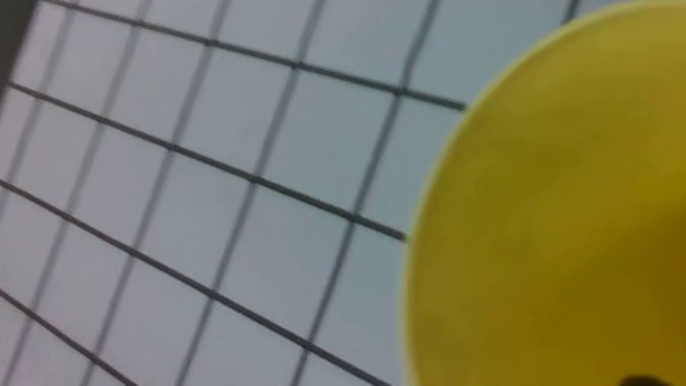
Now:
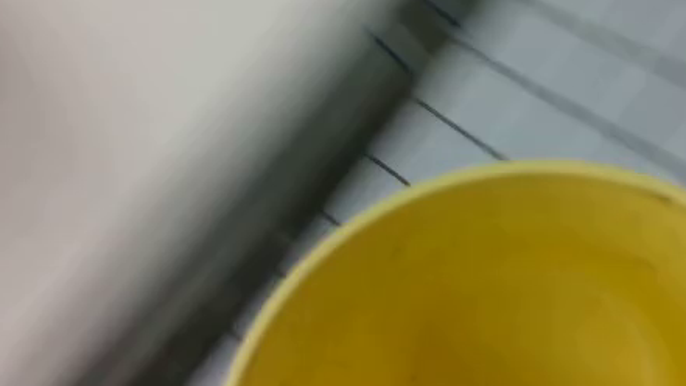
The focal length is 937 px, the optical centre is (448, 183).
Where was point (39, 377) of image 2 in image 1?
out of view
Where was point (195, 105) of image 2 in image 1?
out of view
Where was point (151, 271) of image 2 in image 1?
out of view
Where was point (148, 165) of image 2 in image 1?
out of view
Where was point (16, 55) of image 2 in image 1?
out of view
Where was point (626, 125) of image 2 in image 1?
out of view
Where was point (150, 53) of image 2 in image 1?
out of view
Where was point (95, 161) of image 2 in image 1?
out of view
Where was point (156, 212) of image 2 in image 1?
out of view
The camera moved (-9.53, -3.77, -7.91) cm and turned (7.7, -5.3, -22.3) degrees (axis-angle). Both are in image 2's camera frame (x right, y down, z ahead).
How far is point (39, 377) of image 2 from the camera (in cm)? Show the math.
Match in image 1: out of view, so can't triangulate
Estimated depth ≈ 48.8 cm
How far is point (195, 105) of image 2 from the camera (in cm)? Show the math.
Match in image 1: out of view, so can't triangulate
Estimated depth ≈ 51.2 cm
